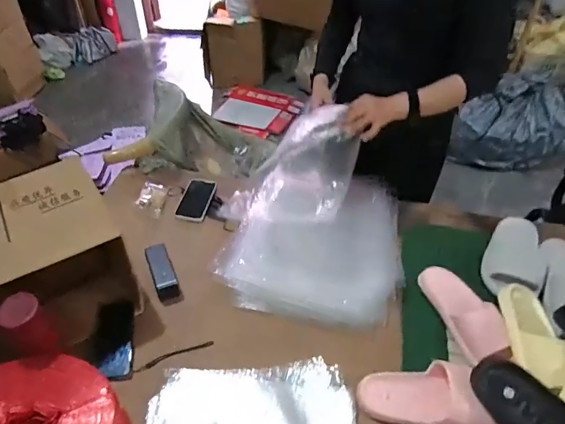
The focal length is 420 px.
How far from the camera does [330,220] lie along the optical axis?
2.933 ft

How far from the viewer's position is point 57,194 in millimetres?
781

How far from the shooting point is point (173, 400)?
71.8 cm

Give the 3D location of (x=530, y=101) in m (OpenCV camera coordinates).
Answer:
(1.255, -0.562, 2.413)

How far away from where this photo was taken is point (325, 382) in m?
0.752

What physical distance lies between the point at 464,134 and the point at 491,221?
60.97 inches

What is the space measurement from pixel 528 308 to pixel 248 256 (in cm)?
55.7

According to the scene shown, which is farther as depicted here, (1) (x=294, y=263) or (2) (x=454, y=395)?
(1) (x=294, y=263)

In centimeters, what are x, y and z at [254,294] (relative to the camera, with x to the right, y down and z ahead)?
(-6.4, 18.1, 89.8)

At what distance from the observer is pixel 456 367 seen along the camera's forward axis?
0.763m

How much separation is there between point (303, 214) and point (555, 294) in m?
0.541

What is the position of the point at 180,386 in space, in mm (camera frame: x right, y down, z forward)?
(-191, 323, 737)

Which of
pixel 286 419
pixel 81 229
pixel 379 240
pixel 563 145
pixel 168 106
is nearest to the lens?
pixel 286 419

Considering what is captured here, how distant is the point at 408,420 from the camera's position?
0.730m

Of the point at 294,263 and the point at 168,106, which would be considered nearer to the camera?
the point at 294,263

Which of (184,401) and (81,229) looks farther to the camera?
(81,229)

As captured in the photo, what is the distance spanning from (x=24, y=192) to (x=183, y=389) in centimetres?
49.0

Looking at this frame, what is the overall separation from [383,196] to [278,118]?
73.70 inches

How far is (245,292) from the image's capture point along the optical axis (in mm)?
903

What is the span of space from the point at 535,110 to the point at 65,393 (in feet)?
8.438

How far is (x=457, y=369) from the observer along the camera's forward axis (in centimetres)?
75.9

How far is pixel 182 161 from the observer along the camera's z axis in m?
1.383

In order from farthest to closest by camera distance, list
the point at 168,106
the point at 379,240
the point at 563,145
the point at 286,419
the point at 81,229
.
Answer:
the point at 563,145 → the point at 168,106 → the point at 379,240 → the point at 81,229 → the point at 286,419
